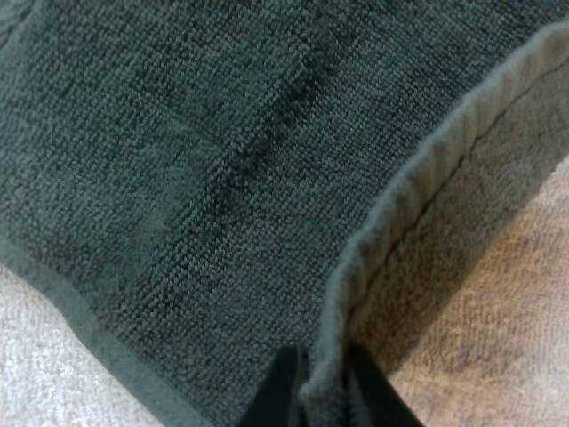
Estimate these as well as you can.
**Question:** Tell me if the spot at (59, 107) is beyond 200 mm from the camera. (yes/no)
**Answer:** no

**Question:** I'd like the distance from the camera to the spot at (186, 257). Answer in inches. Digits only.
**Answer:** 6.0

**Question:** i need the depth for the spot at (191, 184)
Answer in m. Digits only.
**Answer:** 0.149

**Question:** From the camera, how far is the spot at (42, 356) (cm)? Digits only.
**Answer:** 17.0

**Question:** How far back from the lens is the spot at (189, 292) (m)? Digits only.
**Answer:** 0.154

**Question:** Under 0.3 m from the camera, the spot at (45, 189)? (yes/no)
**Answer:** yes

